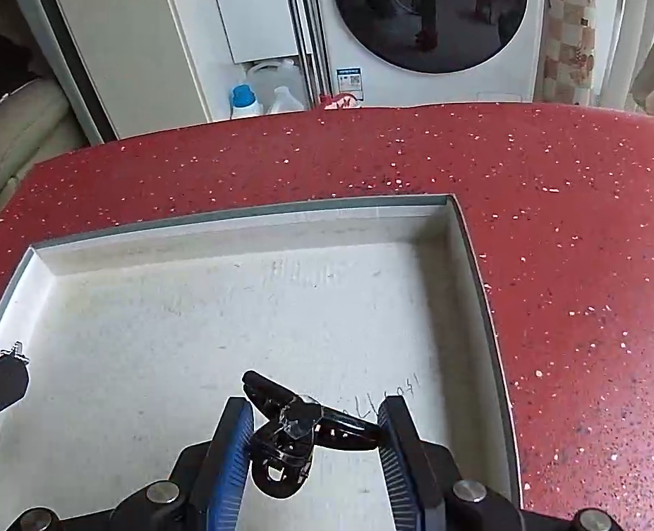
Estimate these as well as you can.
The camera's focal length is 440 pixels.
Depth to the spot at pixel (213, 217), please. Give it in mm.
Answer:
251mm
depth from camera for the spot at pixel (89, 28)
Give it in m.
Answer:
0.746m
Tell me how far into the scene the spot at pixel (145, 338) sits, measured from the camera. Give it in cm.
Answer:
23.7cm
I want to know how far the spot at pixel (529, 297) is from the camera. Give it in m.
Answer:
0.227m
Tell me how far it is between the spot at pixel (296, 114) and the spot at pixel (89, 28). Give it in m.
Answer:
0.720m
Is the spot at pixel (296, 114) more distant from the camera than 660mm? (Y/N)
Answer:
N
